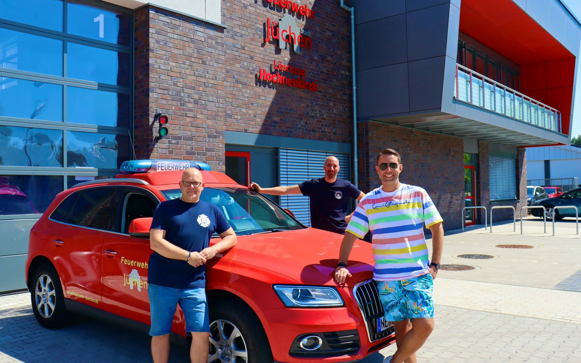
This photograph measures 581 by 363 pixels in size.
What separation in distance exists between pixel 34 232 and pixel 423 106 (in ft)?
31.2

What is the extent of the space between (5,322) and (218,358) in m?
3.62

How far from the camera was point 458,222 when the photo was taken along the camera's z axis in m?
17.3

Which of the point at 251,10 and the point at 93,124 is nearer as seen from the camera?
the point at 93,124

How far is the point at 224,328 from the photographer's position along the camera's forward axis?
12.0ft

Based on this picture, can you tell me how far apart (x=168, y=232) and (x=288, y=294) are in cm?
107

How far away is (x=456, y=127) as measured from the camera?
49.9 ft

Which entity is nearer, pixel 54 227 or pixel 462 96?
pixel 54 227

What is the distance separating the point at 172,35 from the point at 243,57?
2133 millimetres

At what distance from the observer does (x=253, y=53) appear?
10953 millimetres

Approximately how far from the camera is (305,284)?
3406 mm

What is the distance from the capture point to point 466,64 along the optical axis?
58.9 feet

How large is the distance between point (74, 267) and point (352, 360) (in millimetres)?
3083

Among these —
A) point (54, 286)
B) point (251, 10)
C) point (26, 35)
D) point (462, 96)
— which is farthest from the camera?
point (462, 96)

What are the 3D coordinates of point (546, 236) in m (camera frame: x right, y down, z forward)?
(7.67, 1.66, 14.39)

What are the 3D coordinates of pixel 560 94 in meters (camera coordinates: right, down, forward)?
(11.99, -3.85, 21.28)

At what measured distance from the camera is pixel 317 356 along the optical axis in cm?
330

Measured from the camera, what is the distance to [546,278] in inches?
322

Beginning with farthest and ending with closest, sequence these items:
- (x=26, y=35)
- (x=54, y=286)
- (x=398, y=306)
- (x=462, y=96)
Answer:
(x=462, y=96) > (x=26, y=35) > (x=54, y=286) > (x=398, y=306)

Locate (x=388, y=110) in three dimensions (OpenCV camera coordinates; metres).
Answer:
(2.63, -1.90, 12.83)

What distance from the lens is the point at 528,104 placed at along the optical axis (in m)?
17.9

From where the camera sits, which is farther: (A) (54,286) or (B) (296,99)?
(B) (296,99)

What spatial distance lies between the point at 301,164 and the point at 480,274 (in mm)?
5131
